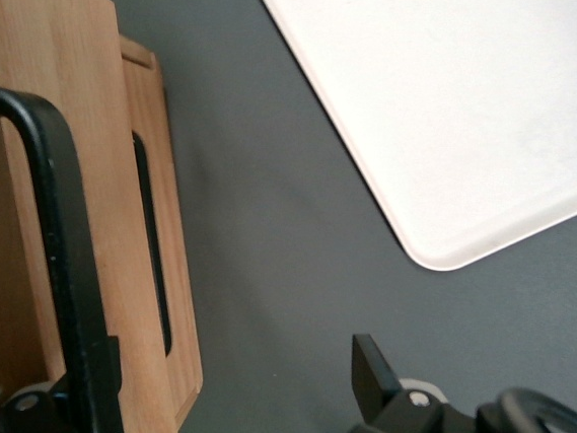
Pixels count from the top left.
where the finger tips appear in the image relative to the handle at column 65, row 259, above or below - below
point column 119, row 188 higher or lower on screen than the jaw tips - higher
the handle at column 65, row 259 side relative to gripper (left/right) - left
